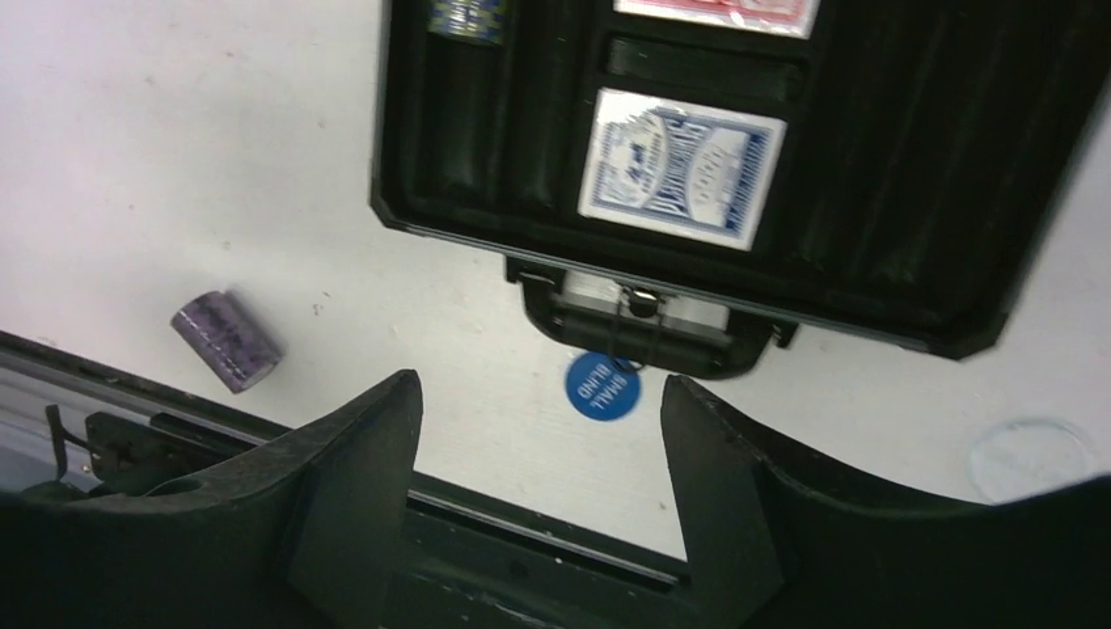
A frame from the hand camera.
the blue disc near (603, 389) grip opening: 48 millimeters
the blue disc near (603, 389) depth: 367 millimeters
camera-to-black case distance: 252 millimeters
